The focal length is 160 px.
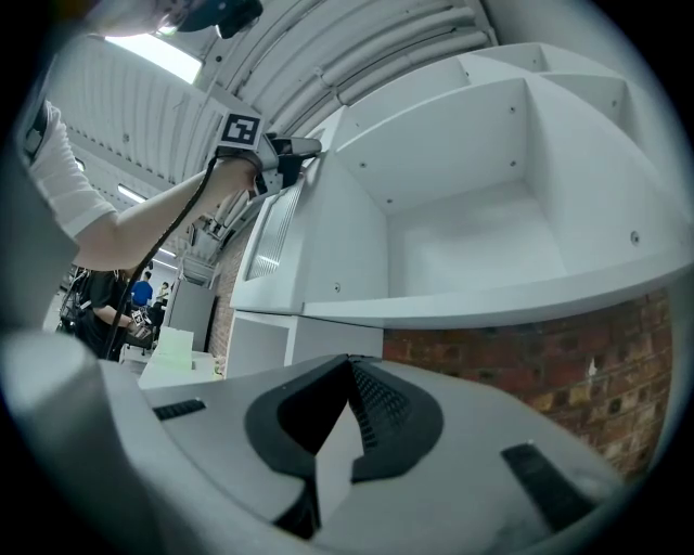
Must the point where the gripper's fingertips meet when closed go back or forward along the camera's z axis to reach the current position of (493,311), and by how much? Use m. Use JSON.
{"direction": "back", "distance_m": 0.027}

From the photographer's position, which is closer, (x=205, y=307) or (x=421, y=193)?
(x=421, y=193)

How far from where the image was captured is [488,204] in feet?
0.99

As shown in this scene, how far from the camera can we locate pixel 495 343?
0.27 meters

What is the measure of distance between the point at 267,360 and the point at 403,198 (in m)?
0.57

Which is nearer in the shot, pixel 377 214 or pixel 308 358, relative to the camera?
pixel 308 358

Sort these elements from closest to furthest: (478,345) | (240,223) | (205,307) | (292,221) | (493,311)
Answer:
(493,311)
(292,221)
(478,345)
(205,307)
(240,223)

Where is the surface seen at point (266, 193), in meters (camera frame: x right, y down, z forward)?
(-0.142, -0.139, 0.250)

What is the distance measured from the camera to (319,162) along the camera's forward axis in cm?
28.1

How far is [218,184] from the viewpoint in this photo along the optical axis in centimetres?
20.7

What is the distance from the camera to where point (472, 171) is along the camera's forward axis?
0.922 feet

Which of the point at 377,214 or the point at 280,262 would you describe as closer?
the point at 280,262

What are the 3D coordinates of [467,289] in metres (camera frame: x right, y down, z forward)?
(0.247, 0.034, 0.294)

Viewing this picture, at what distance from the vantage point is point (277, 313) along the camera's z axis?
0.736 ft

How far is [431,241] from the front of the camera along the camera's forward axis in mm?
375

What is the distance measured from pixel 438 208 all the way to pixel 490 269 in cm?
20.2

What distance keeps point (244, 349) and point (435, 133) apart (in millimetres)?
631

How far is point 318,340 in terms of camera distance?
0.20 meters

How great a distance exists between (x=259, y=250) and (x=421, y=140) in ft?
1.38

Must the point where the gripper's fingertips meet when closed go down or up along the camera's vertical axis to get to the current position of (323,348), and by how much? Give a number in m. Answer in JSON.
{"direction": "down", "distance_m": 0.049}

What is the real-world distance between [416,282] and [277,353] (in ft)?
1.39

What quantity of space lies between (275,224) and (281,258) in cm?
15.6

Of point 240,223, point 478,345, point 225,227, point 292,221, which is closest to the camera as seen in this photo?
point 292,221

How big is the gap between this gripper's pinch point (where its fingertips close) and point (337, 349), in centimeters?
14.0

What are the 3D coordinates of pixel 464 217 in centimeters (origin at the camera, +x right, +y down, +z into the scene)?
(28.0, -13.6, 33.4)

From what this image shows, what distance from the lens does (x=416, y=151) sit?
0.27m

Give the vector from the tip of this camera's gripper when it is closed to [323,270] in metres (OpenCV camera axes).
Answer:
(-0.028, -0.057, 0.126)
